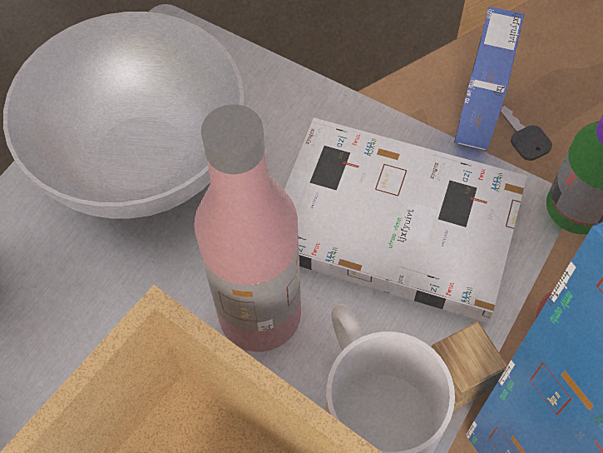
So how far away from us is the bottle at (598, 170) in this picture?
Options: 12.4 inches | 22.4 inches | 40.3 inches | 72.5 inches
22.4 inches

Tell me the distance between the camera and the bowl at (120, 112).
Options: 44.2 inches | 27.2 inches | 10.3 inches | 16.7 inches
27.2 inches

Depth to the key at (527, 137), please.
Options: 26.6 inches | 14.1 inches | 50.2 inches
26.6 inches

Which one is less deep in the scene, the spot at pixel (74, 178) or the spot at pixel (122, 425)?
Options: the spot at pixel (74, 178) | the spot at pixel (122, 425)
the spot at pixel (122, 425)

